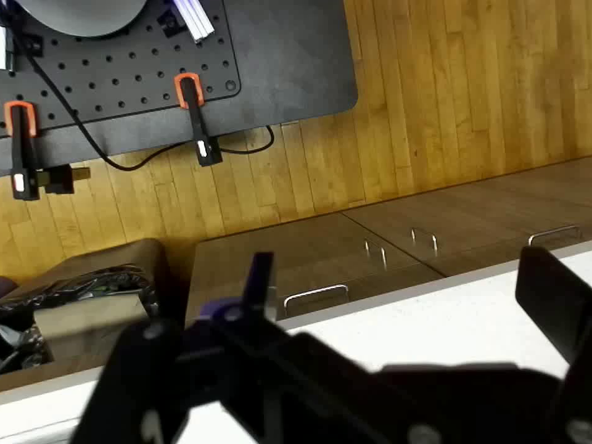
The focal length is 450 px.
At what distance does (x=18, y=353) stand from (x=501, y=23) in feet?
5.010

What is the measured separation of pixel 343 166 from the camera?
1.357 metres

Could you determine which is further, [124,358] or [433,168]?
[433,168]

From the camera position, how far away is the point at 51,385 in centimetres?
55.6

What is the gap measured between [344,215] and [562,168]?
0.718 metres

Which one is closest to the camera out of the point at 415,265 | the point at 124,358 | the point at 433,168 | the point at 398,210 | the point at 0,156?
the point at 124,358

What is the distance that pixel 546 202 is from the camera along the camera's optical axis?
1.063m

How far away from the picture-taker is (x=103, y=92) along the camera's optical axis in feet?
1.661

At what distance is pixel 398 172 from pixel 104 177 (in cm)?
85.3

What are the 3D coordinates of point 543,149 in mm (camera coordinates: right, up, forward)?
(821, 240, 1473)

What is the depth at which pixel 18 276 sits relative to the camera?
1.274 metres

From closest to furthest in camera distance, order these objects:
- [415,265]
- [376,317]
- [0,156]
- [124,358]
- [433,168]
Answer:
[124,358]
[0,156]
[376,317]
[415,265]
[433,168]

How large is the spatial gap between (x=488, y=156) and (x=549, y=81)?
1.010 ft

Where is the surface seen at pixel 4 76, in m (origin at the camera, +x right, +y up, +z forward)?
(-0.305, 0.153, 0.487)

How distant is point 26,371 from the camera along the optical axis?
661mm

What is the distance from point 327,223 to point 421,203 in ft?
0.945

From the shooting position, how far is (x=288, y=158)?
132.7 cm

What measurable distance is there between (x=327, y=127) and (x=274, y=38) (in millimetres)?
814

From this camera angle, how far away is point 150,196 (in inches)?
50.56

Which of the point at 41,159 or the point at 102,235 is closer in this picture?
the point at 41,159

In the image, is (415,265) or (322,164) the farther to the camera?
(322,164)

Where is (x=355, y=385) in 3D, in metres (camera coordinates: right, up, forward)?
(0.011, -0.030, 0.083)

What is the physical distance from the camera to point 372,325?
0.599 metres
